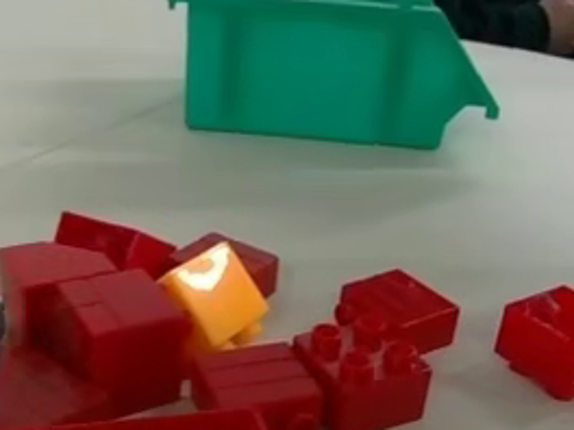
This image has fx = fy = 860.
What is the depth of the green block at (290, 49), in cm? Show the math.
Real size ~ 14.8 cm
Endpoints: (188, 41), (471, 64)
Size in pixels = sqrt((471 - 188)**2 + (64 - 41)**2) = 284 px
Distance = focal length * real size / size in pixels = 860 * 14.8 / 284 = 44.8 cm
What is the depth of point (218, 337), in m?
0.261
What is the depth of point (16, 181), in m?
0.406
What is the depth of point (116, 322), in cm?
23.6
